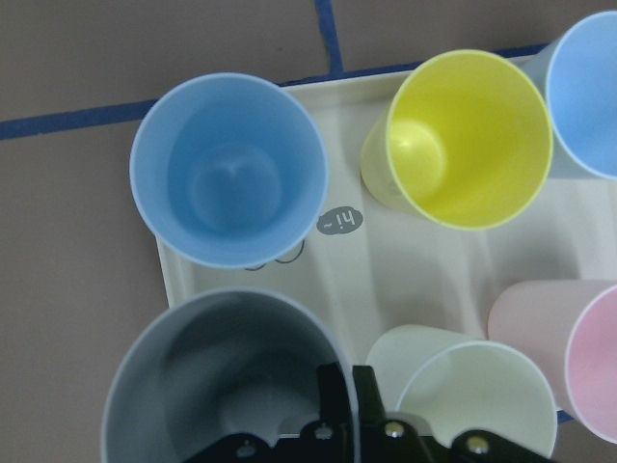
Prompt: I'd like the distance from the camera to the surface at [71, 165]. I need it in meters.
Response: 0.241 m

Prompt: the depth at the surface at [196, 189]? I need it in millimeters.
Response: 246 mm

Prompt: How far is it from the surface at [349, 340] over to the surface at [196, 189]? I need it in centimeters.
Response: 12.4 cm

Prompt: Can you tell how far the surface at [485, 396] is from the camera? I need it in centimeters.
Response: 22.5 cm

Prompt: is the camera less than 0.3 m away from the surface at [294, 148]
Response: yes

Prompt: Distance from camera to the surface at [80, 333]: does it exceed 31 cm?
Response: no

